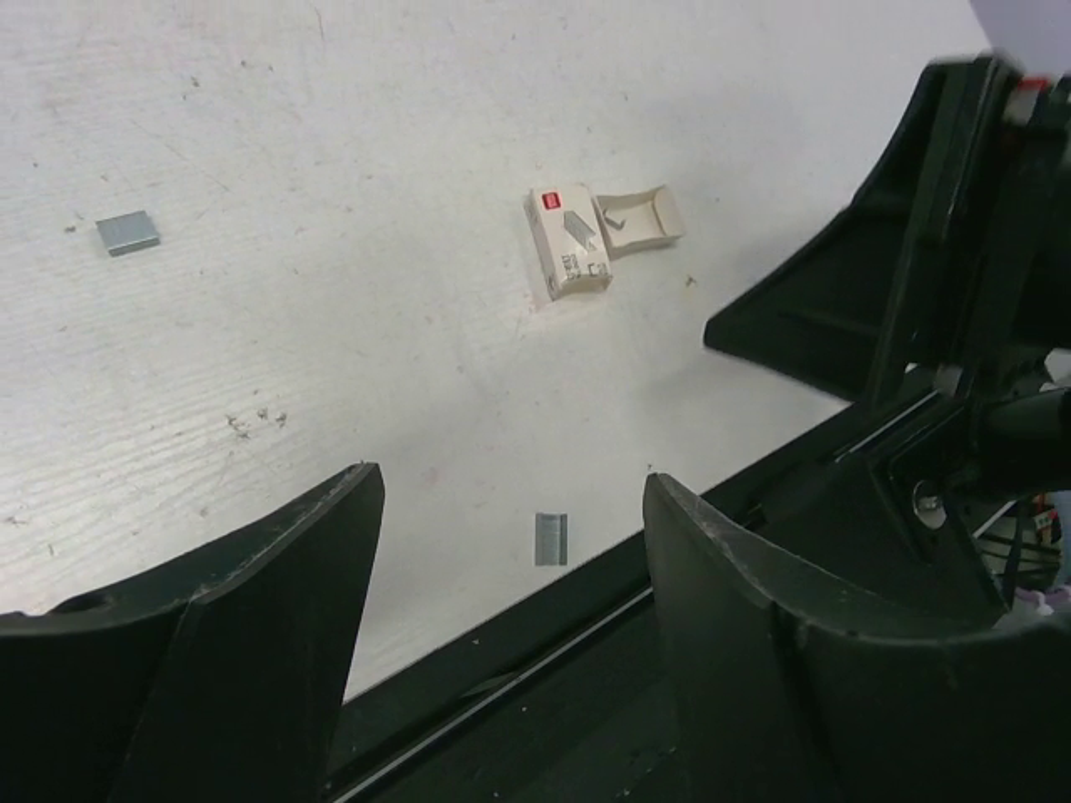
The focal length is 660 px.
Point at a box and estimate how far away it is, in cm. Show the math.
Position in the image: (563, 216)
Opposite edges: (555, 187), (582, 289)
Span in pixels = √((582 − 555)² + (289 − 187)²) = 106 px
Real span ≈ 5.2 cm
Depth = focal length × real span / span in pixels = 660 × 5.2 / 106 = 32.4 cm
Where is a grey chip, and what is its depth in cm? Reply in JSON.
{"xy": [128, 233], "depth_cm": 25.8}
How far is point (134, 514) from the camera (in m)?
0.241
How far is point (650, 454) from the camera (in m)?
0.335
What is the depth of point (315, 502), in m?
0.116
